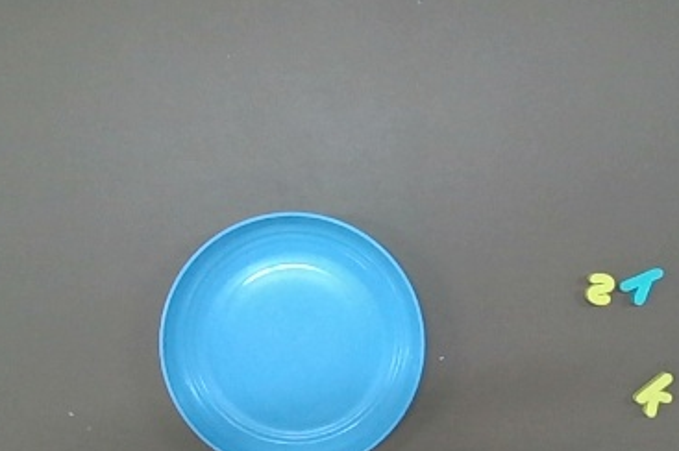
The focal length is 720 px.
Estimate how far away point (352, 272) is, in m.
0.548
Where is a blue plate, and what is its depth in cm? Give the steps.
Position in the image: (291, 344)
Edge pixels: (160, 343), (424, 343)
Apparent size = 424 - 160 = 264 px
Real size ≈ 19.8 cm
Distance from the camera = focal length * real size / apparent size = 720 * 19.8 / 264 = 54.0 cm
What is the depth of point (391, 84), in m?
0.547
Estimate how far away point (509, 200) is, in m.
0.552
